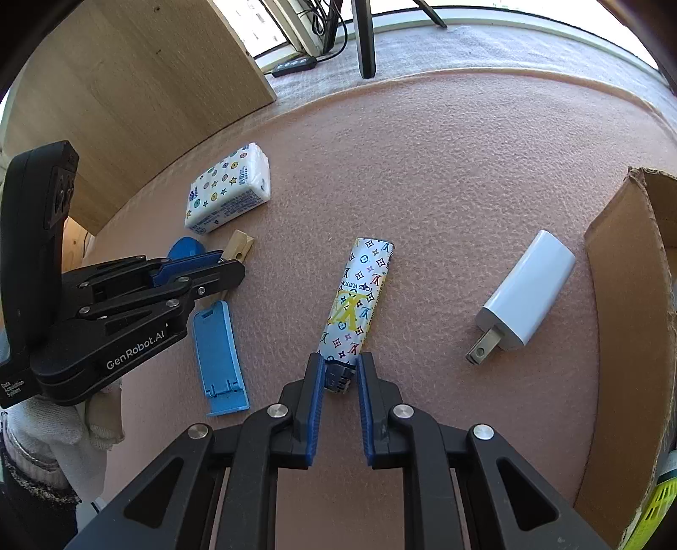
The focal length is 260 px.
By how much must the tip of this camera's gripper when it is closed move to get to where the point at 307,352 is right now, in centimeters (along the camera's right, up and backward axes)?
(-1.9, 0.4, -1.5)

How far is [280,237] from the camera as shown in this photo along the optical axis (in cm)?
17.3

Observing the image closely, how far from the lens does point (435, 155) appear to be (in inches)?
5.77

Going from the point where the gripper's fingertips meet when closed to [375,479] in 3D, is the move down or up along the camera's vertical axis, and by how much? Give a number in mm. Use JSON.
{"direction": "down", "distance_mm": 61}

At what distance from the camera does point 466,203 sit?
5.20 inches

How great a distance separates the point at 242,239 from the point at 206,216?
43 millimetres

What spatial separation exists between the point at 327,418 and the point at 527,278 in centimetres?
11.8

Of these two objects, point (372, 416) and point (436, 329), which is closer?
point (372, 416)

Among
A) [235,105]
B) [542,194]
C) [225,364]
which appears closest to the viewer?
[542,194]

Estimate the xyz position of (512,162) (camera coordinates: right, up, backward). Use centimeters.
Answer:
(11.2, 8.5, -12.6)

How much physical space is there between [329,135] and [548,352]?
8.39 inches

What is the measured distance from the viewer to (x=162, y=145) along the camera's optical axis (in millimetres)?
266

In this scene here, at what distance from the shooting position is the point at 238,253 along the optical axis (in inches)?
6.83

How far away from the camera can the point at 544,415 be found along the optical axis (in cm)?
9.0

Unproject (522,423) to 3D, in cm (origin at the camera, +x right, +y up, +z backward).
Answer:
(9.0, -6.4, -9.4)

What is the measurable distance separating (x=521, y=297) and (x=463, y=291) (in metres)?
0.04

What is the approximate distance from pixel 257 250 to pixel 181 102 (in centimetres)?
25.3

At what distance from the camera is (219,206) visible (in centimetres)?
17.5

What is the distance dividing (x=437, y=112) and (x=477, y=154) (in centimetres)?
5.4

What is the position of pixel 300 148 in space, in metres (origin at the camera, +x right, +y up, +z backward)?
(-0.033, 0.122, -0.193)

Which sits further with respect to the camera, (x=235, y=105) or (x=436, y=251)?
(x=235, y=105)

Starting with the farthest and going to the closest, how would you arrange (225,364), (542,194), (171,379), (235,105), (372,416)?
(235,105)
(171,379)
(225,364)
(542,194)
(372,416)

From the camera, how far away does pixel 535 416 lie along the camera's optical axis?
92 millimetres

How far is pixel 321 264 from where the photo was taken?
0.509ft

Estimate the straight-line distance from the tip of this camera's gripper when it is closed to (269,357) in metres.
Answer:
0.05

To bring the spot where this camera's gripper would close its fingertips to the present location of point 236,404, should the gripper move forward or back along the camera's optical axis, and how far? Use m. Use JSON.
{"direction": "forward", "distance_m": 0.021}

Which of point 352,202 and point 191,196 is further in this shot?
point 191,196
